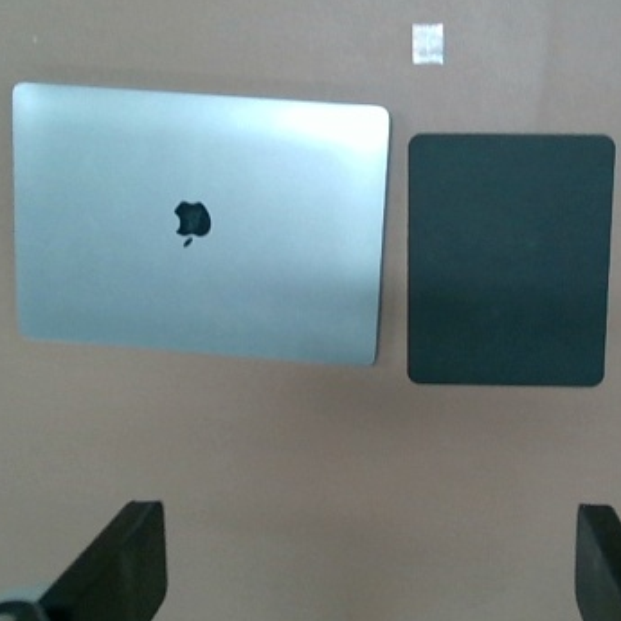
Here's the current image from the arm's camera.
To group a napkin with the laptop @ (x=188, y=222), which side of the photo, left or right, should it be placed on? left
With respect to the laptop, does a rightward slide of the gripper in the camera image move it away from it or toward it? away from it
